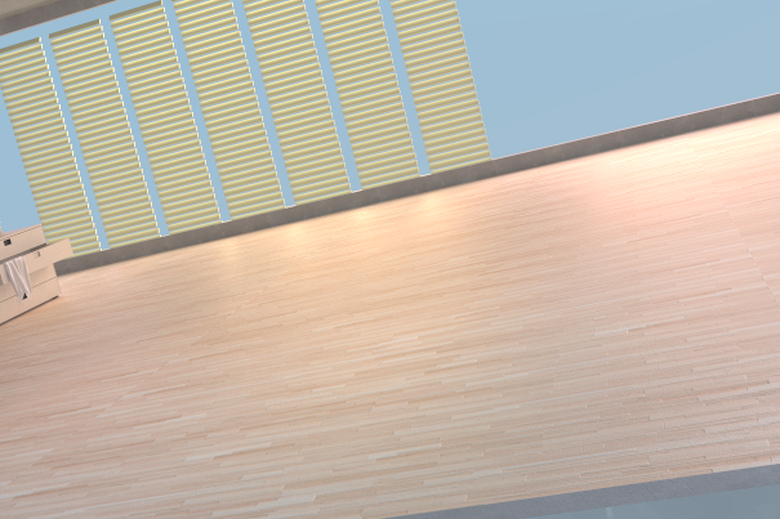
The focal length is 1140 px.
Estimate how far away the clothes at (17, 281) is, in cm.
842.6
